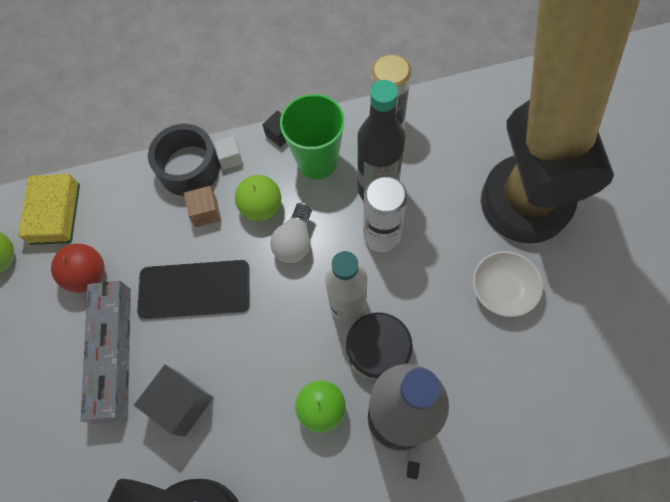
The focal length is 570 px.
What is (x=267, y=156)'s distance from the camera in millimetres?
871

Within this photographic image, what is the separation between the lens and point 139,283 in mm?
798

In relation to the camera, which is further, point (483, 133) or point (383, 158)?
point (483, 133)

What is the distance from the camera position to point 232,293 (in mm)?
786

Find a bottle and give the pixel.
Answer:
[407, 407]

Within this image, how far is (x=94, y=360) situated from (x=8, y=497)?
0.197 metres

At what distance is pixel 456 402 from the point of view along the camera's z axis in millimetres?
730

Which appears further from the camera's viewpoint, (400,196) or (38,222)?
(38,222)

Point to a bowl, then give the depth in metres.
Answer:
(507,283), 0.780 metres

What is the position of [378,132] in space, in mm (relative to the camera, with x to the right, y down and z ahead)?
(51, -140, 677)

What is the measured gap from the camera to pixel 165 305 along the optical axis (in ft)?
2.572

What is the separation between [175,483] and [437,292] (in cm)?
41.0

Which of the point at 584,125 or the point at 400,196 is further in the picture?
the point at 400,196

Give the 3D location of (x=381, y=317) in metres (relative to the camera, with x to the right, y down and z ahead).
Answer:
(0.060, 0.085, 0.738)

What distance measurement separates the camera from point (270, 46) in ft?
5.655

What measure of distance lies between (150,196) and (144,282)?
0.138m

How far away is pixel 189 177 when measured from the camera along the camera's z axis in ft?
2.653

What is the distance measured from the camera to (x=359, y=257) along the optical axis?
80.6 centimetres

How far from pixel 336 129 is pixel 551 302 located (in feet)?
1.243

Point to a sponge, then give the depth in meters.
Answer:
[49, 209], 0.816 meters
